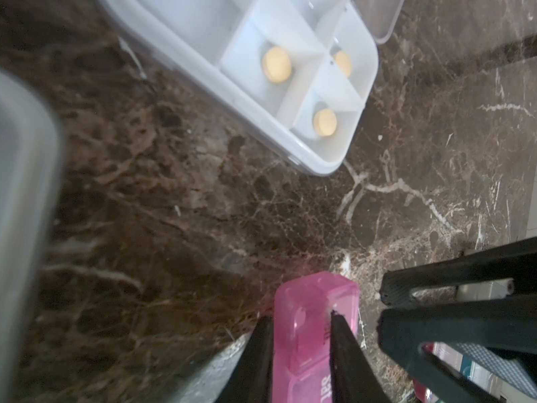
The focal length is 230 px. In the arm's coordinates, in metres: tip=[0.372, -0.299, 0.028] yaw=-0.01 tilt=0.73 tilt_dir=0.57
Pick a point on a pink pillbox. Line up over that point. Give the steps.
Pink pillbox: pixel (315, 296)
Where the gripper would land: (300, 329)
Gap right in the image ≈ 0.003 m
Gap up in the image ≈ 0.015 m
Image right, in the arm's axes = (cos(yaw), sin(yaw)) = (cos(-0.01), sin(-0.01)) = (1.000, -0.010)
Image up, in the arm's axes = (-sin(yaw), cos(yaw)) = (0.010, 1.000)
Move = gap right * image right + gap up * image up = 0.003 * (1.000, -0.010) + 0.015 * (0.010, 1.000) = (0.003, 0.015) m
Target = tip + move = (0.372, -0.299) + (0.003, 0.015) = (0.375, -0.284) m
Length of the move = sqrt(0.003^2 + 0.015^2) = 0.015 m
Already lined up (within 0.02 m)? 0.015 < 0.02, so yes
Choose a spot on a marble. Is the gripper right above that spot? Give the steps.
Marble: pixel (155, 209)
Where the gripper would land: (300, 329)
Gap right in the image ≈ -0.049 m
Gap up in the image ≈ 0.051 m
Image right, in the arm's axes = (cos(yaw), sin(yaw)) = (cos(-0.01), sin(-0.01)) = (1.000, -0.010)
Image up, in the arm's axes = (-sin(yaw), cos(yaw)) = (0.010, 1.000)
Move = gap right * image right + gap up * image up = -0.049 * (1.000, -0.010) + 0.051 * (0.010, 1.000) = (-0.048, 0.051) m
Target = tip + move = (0.372, -0.299) + (-0.048, 0.051) = (0.324, -0.248) m
Length of the move = sqrt((-0.048)^2 + 0.051^2) = 0.070 m
Lined up (within 0.02 m)? 0.070 >= 0.02, so no
